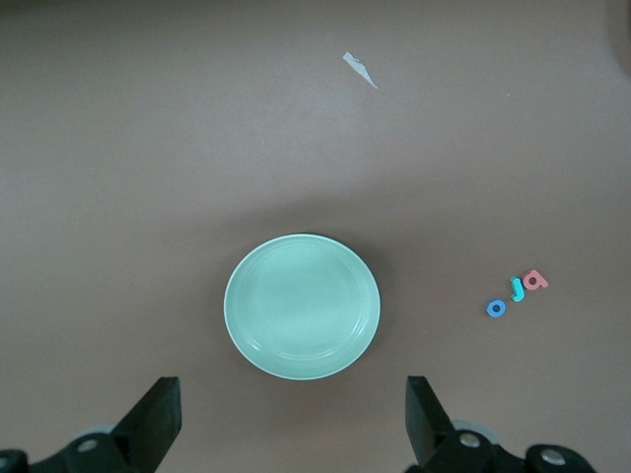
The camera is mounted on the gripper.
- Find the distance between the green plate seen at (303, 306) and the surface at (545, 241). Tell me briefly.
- About 33.1 cm.
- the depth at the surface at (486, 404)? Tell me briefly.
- 55.1 cm from the camera.
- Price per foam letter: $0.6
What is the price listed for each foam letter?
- $0.6 per letter
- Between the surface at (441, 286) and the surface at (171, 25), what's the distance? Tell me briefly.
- Approximately 46.3 cm.
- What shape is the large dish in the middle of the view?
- The dish is round.
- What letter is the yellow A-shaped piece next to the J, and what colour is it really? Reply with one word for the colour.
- Pink
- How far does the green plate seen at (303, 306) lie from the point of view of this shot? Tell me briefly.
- 50.9 cm from the camera.
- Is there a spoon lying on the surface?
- No, there is no spoon on the surface.
